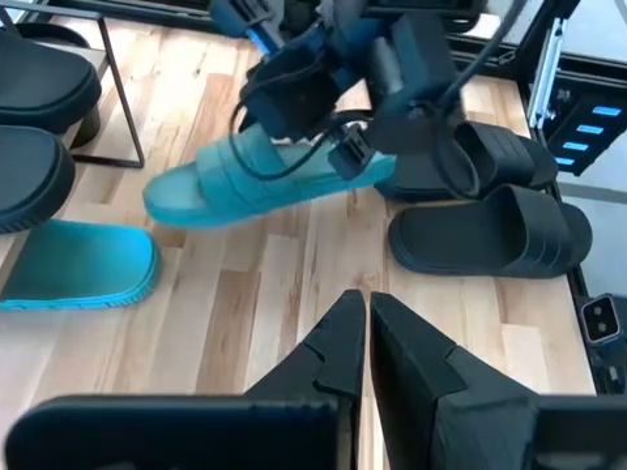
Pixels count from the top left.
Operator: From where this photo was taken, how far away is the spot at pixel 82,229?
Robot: That's 17.5 in.
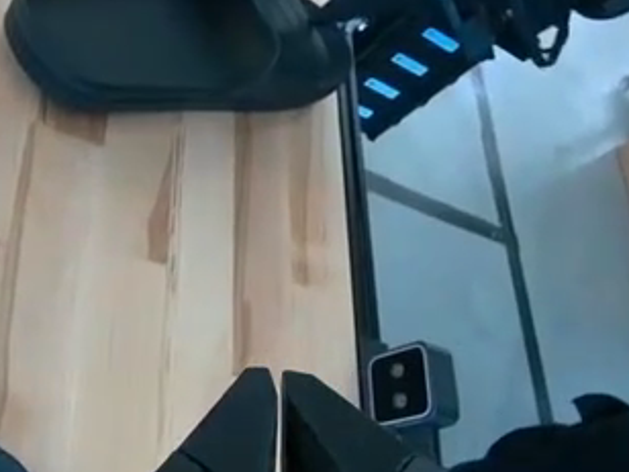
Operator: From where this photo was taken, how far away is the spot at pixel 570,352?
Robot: That's 90.3 in.
